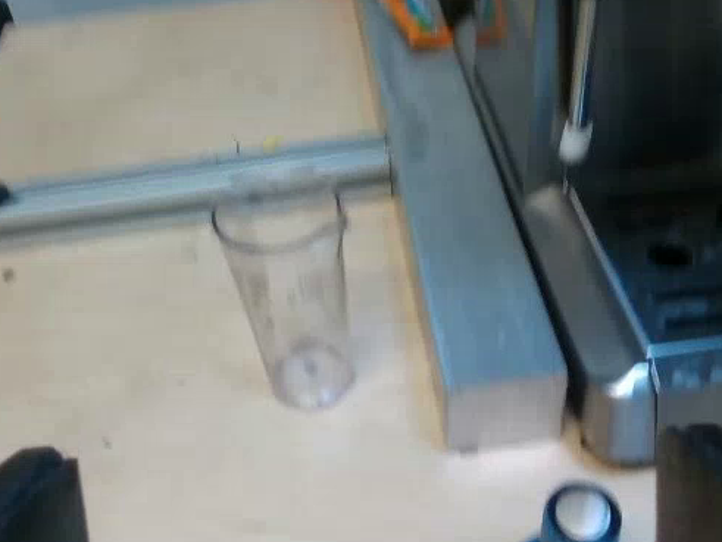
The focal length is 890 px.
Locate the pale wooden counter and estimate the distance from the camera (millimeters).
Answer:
(161, 93), 625 millimeters

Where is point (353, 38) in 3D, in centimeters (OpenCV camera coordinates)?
(-0.5, -16.8, 65.6)

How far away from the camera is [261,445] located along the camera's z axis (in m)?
0.40

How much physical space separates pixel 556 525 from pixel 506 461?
0.320 feet

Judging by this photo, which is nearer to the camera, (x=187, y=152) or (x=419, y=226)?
(x=419, y=226)

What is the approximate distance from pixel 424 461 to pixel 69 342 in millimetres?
198

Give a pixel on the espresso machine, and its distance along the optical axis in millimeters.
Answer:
(688, 223), 405 millimeters

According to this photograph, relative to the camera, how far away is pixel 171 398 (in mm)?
428

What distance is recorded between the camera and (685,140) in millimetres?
427

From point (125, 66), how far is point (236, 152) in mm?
144

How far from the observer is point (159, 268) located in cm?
49.6

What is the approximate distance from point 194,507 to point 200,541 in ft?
0.06

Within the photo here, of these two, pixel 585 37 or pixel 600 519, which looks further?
pixel 585 37

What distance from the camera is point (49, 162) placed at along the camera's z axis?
0.58m

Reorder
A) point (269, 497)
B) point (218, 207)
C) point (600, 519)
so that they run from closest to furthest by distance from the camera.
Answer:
point (600, 519)
point (218, 207)
point (269, 497)

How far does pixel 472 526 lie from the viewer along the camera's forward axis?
14.40 inches

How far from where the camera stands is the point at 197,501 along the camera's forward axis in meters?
0.39

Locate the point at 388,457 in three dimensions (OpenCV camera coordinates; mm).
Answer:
(12, 83, 393)

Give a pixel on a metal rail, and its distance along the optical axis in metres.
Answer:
[477,282], 0.398 metres

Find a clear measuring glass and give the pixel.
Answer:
[291, 304]

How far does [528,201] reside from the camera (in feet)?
1.43
